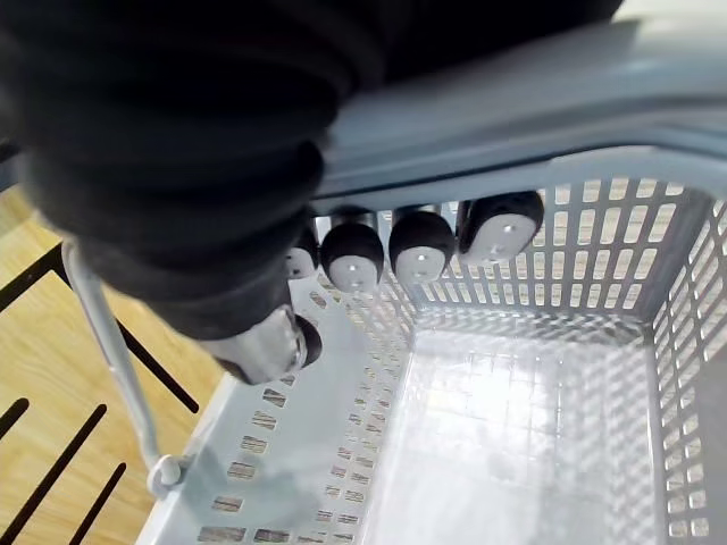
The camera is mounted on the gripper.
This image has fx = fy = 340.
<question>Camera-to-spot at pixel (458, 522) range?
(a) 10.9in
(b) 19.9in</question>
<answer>a</answer>
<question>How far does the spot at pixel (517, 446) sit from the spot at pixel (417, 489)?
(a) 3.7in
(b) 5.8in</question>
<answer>a</answer>
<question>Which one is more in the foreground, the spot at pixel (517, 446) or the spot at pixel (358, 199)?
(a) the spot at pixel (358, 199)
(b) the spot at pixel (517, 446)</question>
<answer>a</answer>
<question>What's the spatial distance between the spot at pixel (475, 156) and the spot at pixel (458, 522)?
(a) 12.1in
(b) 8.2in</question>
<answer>a</answer>
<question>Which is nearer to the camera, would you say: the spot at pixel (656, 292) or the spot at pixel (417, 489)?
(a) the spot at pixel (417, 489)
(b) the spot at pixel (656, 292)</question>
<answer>b</answer>
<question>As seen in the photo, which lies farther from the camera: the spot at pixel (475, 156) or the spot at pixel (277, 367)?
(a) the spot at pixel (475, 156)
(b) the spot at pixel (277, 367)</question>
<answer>b</answer>
